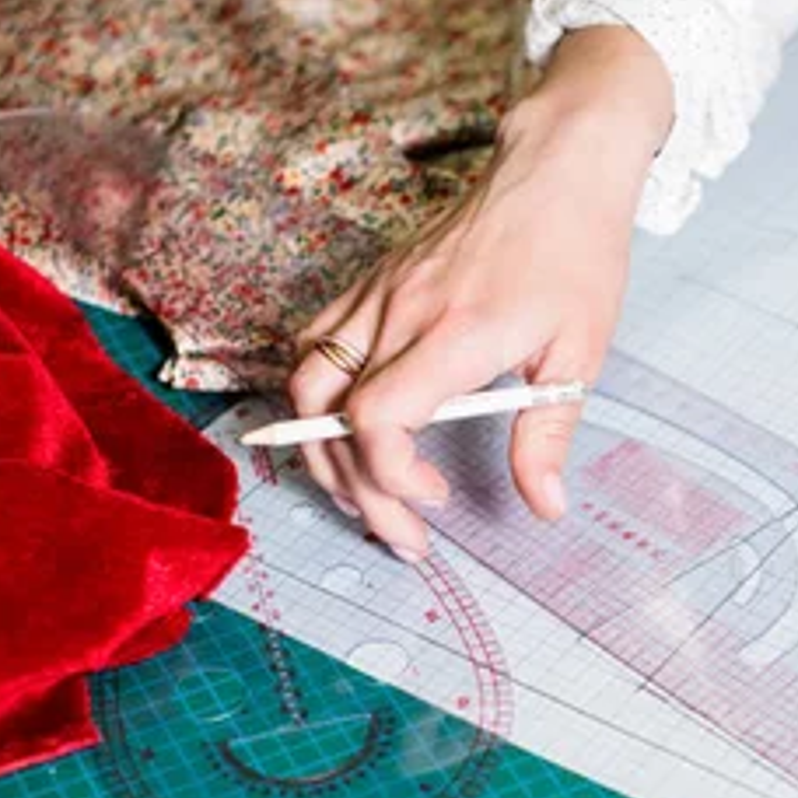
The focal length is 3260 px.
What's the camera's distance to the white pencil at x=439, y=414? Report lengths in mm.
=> 1111
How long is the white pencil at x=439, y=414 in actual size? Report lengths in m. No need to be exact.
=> 0.12
